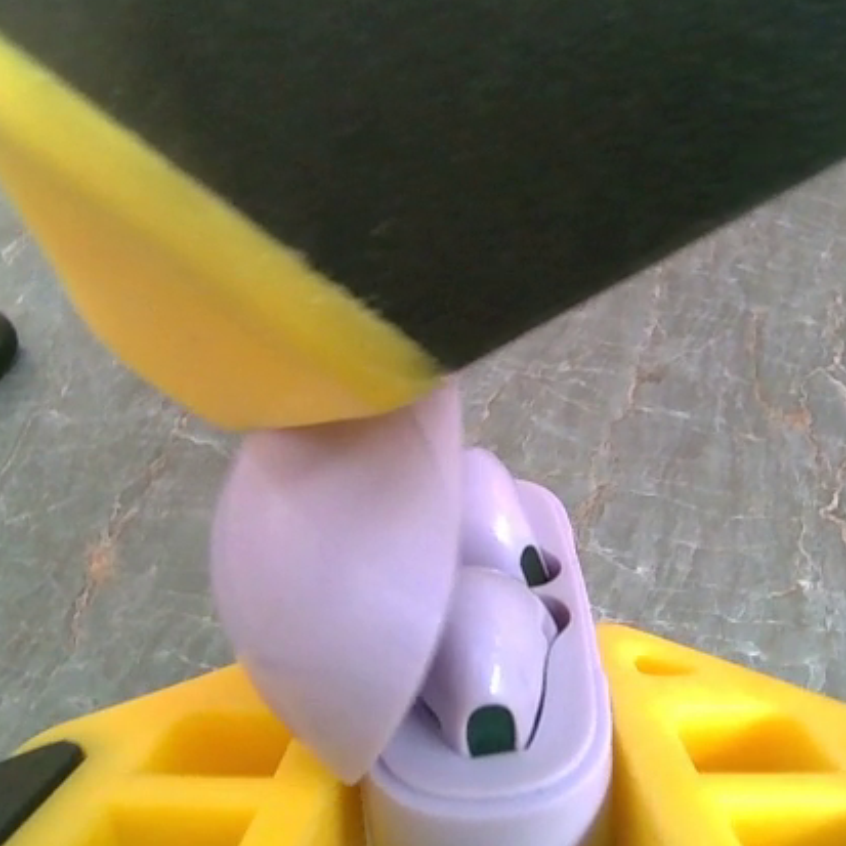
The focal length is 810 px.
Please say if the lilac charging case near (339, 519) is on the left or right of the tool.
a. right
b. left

b. left

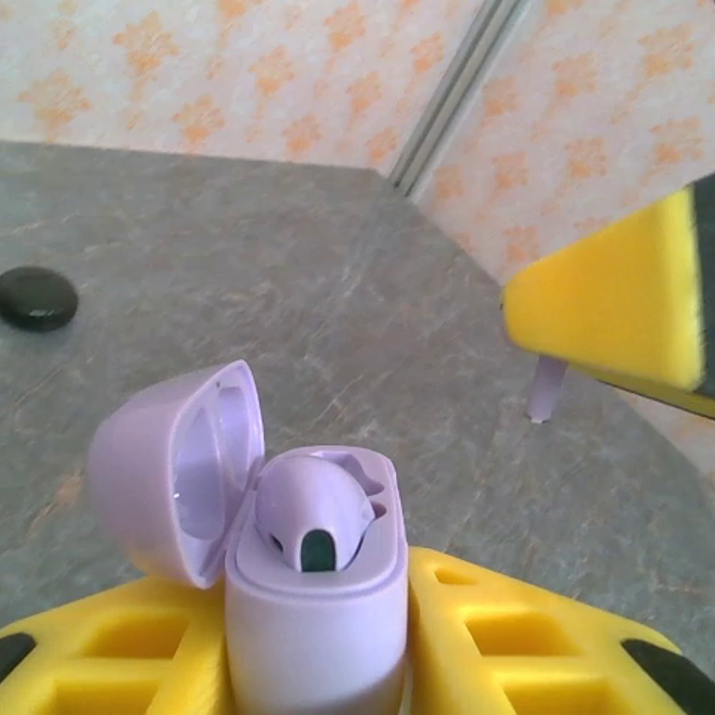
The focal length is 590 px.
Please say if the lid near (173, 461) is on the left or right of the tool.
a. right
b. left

b. left

